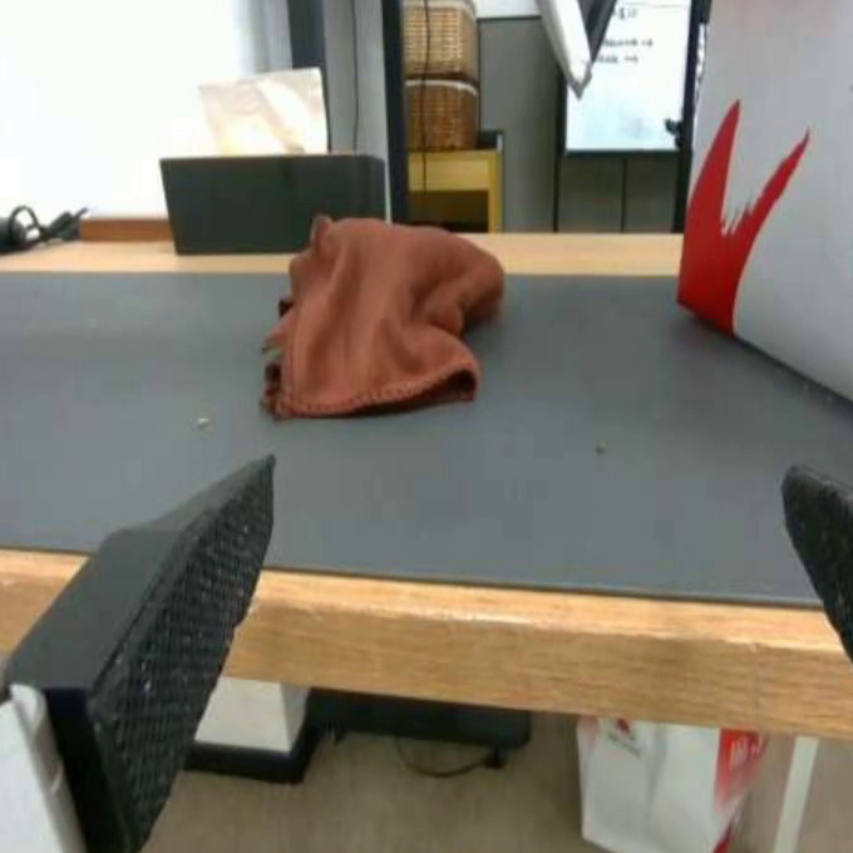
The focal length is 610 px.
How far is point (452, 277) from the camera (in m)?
0.357
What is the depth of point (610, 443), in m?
0.243
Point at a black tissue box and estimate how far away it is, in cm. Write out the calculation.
Position in the image: (232, 206)
Edge pixels: (167, 206), (385, 201)
Size in the image = sqrt((385 - 167)**2 + (206 - 201)**2) = 218 px
True size ~ 23.9 cm
Depth = focal length * true size / size in the image = 610 * 23.9 / 218 = 66.9 cm
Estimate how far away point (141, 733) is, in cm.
7.6
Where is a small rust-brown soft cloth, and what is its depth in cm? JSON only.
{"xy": [383, 302], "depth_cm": 29.5}
